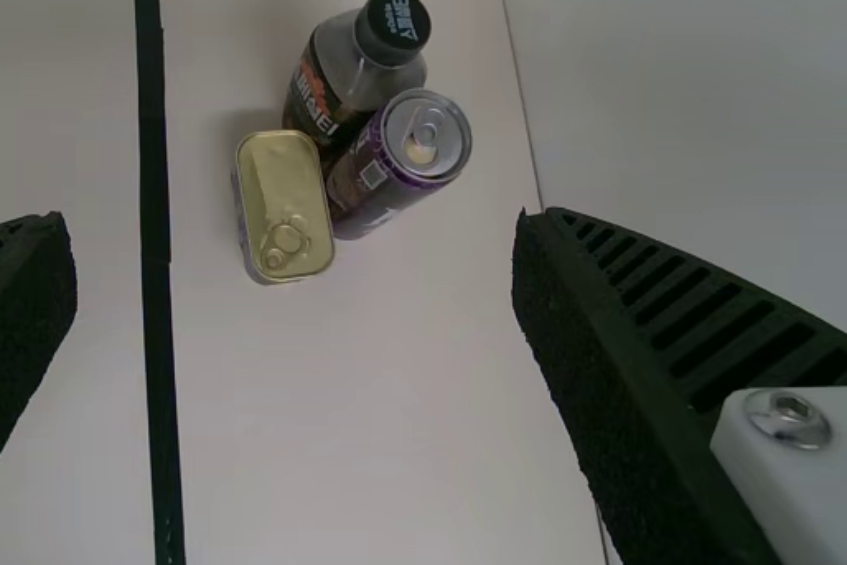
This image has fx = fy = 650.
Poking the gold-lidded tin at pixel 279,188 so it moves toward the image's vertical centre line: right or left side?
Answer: left
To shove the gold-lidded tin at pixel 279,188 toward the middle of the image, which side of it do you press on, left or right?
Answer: left
